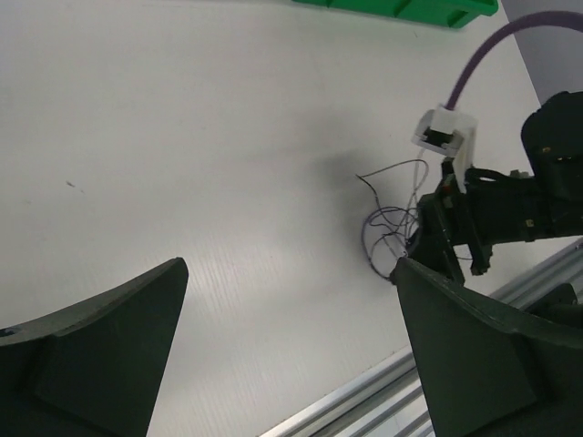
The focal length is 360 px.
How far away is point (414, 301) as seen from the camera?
12.9 cm

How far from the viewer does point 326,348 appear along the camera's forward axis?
1.253ft

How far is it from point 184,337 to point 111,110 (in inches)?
8.66

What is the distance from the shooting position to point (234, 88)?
0.39 meters

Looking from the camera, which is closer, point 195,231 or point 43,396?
point 43,396

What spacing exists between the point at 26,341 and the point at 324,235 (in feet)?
1.16

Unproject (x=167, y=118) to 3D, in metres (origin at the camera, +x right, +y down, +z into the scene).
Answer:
(-0.126, -0.104, 0.352)

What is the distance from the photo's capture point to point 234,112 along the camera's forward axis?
0.39 metres

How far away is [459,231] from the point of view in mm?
323

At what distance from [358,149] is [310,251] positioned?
0.502 ft

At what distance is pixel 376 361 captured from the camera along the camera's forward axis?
40.8 cm

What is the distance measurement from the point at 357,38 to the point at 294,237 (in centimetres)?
30.6

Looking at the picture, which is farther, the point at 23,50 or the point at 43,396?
the point at 23,50

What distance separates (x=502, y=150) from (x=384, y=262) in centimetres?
33.7

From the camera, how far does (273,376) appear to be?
0.35 meters

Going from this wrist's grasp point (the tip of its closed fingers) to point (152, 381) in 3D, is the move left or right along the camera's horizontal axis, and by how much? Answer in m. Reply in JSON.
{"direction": "left", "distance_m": 0.044}

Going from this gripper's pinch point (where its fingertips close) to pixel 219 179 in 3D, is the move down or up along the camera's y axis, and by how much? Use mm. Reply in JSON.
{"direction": "up", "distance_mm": 62}

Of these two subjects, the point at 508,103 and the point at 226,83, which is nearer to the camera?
the point at 226,83

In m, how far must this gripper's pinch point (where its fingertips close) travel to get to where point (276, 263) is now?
0.23

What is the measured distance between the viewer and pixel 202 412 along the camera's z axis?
31.6 cm

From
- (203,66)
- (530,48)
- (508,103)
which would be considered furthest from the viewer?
(530,48)

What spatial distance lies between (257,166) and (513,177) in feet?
0.81

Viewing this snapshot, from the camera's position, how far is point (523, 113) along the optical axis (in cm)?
65.4

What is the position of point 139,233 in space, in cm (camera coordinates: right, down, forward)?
(-13.9, 0.9, 32.1)

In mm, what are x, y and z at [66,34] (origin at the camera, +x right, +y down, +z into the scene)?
(-210, -175, 326)

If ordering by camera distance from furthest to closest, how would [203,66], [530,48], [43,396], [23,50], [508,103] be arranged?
[530,48] → [508,103] → [203,66] → [23,50] → [43,396]

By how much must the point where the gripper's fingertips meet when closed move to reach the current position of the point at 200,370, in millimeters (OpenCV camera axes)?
(-82, 116, 172)
